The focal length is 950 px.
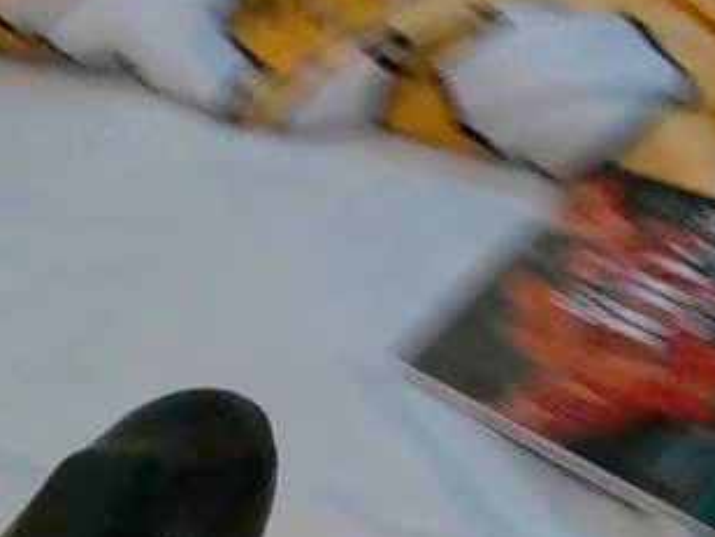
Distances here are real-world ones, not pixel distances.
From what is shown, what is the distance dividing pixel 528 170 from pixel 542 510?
198mm

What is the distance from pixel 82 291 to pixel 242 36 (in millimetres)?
192

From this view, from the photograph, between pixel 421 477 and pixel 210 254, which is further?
pixel 210 254

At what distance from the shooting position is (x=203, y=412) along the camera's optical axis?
0.303 feet

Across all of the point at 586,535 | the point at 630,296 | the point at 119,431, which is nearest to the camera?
the point at 119,431

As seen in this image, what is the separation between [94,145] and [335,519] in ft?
0.92

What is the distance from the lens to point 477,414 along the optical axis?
327 mm

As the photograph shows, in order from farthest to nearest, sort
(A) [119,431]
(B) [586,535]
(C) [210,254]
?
1. (C) [210,254]
2. (B) [586,535]
3. (A) [119,431]

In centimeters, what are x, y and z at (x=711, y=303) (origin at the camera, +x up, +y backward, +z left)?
(-1.3, -33.7, -13.2)

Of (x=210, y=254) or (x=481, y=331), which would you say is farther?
(x=210, y=254)

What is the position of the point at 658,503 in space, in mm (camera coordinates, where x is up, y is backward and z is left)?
(-73, -279, -94)

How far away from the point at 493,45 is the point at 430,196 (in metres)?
0.08

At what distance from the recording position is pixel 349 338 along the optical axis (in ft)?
1.21

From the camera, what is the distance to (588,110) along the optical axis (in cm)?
42.4

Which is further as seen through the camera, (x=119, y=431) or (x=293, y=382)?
(x=293, y=382)

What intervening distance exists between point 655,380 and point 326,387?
0.12 meters

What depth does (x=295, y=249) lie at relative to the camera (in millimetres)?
421

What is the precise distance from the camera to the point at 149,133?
0.51 m

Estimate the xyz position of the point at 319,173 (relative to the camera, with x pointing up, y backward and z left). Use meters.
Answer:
(0.045, -0.468, 0.017)

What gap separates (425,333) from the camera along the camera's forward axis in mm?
359

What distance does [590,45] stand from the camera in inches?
17.24

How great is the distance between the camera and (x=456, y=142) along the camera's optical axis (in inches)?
18.16

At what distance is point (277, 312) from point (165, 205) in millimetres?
103
